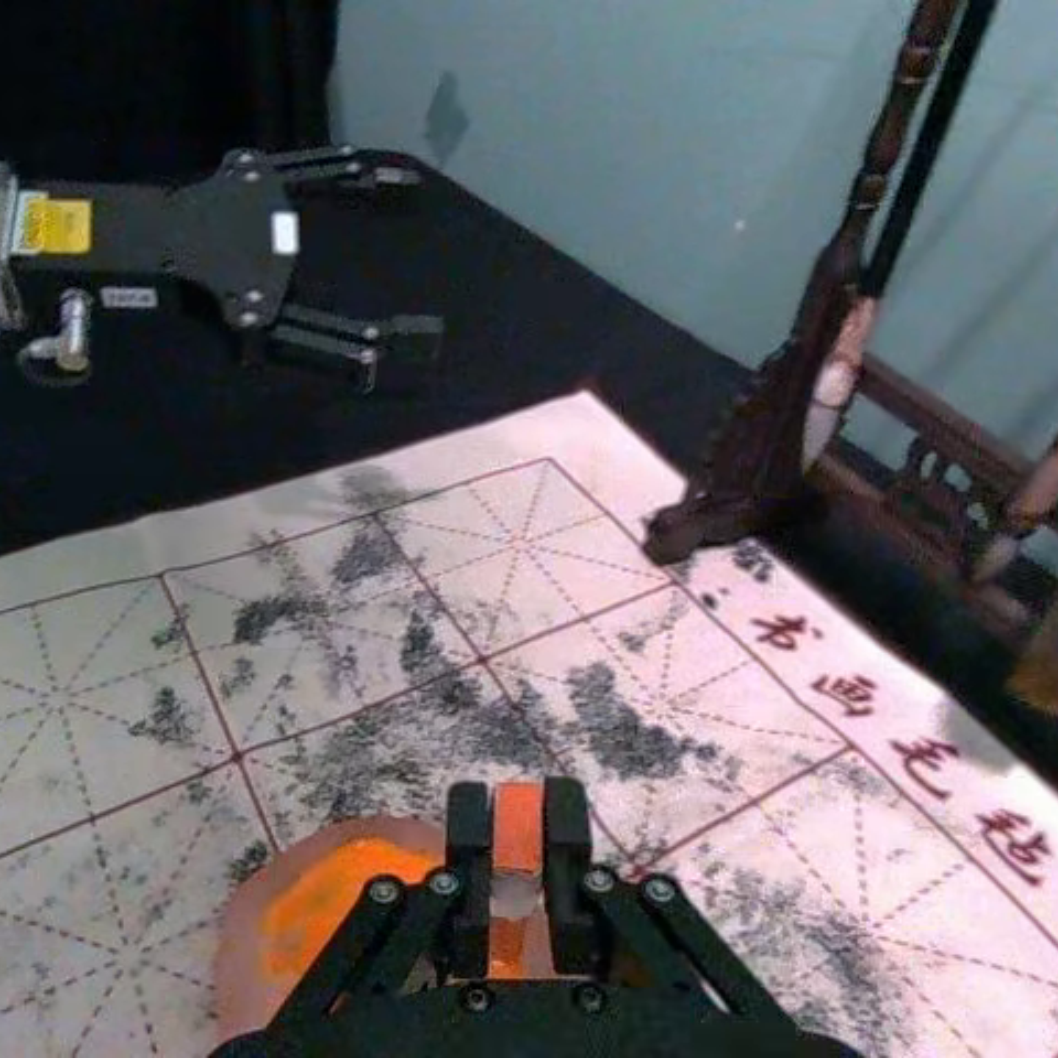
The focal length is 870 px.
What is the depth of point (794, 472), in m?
0.35
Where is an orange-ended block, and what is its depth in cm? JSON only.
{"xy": [519, 799], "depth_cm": 16.3}
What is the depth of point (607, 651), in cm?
34.6
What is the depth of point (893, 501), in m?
0.32
